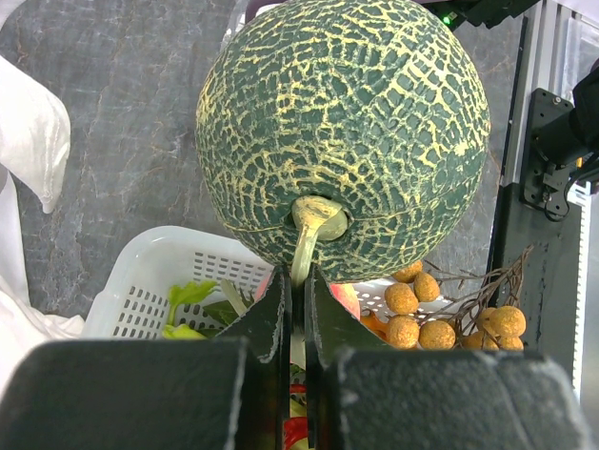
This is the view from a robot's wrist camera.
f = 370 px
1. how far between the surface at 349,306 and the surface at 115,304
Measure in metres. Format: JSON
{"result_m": 0.166}
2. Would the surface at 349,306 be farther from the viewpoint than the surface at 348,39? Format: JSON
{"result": true}
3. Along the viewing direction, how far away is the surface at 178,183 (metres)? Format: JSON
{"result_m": 0.407}
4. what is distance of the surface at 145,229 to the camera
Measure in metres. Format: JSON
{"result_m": 0.386}
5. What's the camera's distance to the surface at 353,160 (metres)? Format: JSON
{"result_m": 0.112}
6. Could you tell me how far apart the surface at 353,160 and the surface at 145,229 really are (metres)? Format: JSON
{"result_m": 0.325}
